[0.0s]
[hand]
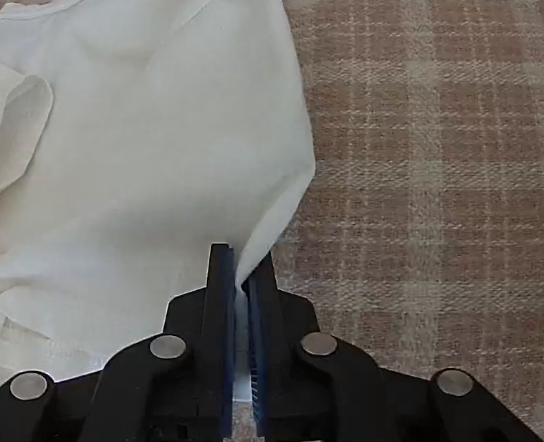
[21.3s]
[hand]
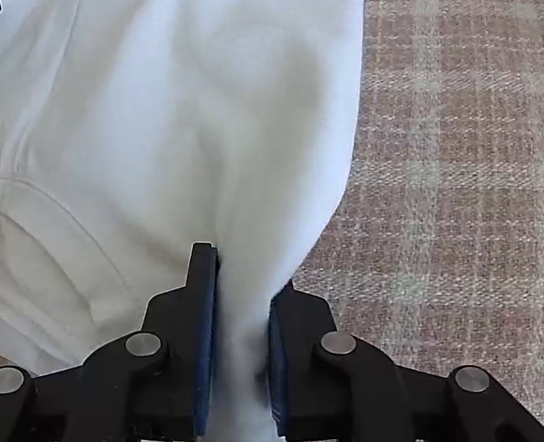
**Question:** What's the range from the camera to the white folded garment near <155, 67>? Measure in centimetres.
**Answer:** 14.7 centimetres

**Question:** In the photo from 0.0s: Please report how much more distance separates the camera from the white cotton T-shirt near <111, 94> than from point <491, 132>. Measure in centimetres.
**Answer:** 3.5 centimetres

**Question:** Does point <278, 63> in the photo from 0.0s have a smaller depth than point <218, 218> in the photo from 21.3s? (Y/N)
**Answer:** N

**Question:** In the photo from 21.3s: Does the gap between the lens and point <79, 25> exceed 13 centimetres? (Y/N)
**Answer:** Y

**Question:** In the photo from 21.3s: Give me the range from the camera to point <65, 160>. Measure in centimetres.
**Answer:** 14.6 centimetres

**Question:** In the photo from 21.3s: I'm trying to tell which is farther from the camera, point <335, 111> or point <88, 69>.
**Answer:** point <88, 69>

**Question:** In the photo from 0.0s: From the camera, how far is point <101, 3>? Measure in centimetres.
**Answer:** 18.1 centimetres

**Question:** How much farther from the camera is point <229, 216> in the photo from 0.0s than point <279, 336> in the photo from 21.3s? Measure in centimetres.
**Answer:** 4.4 centimetres

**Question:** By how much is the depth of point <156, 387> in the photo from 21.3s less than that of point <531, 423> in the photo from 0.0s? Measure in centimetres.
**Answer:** 3.5 centimetres

